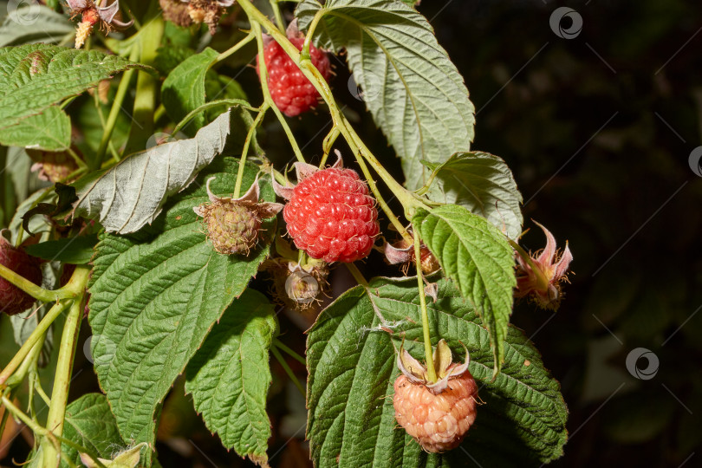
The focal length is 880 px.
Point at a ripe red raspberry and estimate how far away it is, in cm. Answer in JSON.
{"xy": [332, 216], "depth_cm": 18.6}
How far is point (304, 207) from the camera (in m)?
0.190
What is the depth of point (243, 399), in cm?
20.9
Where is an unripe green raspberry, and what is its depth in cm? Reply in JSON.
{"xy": [235, 220], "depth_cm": 19.1}
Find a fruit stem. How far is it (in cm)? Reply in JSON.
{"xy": [423, 308], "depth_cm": 18.2}
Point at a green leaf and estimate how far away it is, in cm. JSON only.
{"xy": [474, 265], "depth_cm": 17.4}
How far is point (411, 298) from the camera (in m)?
0.211
